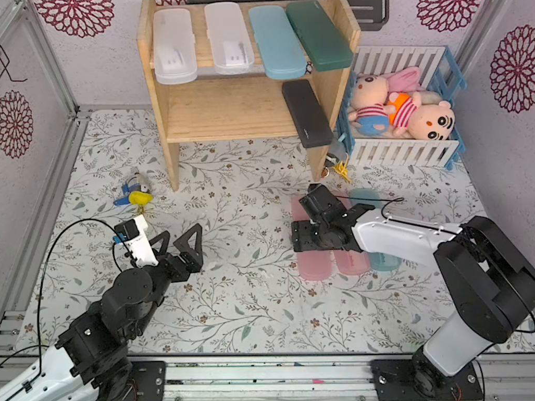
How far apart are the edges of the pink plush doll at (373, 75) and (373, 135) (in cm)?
16.8
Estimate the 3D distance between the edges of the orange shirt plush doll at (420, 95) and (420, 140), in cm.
12.6
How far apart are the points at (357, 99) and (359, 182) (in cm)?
23.1
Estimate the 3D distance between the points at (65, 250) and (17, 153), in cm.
28.3
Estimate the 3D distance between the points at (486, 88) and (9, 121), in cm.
125.3
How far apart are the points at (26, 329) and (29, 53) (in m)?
0.695
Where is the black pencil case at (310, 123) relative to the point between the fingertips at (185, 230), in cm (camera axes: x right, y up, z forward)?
27.2, 22.0, 12.0
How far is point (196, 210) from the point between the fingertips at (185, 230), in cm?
23.7
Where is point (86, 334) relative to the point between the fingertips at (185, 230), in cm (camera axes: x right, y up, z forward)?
-12.2, -11.3, -18.8
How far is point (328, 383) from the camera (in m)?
0.767
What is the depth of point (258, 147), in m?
1.142
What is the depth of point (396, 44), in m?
1.126
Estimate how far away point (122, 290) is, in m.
0.568
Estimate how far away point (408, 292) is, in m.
0.867
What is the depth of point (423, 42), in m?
1.128
